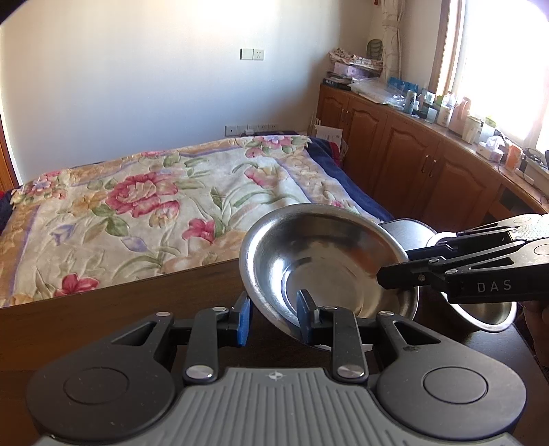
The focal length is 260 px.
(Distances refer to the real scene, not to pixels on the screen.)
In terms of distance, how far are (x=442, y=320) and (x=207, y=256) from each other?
528mm

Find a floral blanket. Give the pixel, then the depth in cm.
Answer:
(154, 206), 73.7 cm

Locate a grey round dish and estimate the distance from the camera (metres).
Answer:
[408, 233], 0.306 metres

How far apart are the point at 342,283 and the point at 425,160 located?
1265 mm

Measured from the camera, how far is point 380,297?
18.6cm

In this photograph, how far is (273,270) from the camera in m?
0.191

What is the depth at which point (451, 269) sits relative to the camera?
12.3 cm

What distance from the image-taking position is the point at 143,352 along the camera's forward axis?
2.55 inches

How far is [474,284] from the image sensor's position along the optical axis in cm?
10.3

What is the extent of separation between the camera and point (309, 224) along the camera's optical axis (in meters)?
0.214

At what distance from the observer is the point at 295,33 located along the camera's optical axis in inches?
56.87

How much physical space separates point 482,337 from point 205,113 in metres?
1.914

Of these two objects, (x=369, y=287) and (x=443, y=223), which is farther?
(x=443, y=223)

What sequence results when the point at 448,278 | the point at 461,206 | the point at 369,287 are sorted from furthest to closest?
the point at 461,206
the point at 369,287
the point at 448,278

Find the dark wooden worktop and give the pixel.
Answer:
(103, 309)

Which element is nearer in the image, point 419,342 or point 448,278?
point 419,342

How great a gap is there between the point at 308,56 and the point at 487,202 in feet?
5.311

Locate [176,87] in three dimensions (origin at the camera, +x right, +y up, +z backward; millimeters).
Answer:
(-688, 1030, -1432)

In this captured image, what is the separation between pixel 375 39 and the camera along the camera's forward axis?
152.3 centimetres

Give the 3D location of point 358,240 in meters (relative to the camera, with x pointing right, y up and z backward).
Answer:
(0.070, -0.003, -0.211)
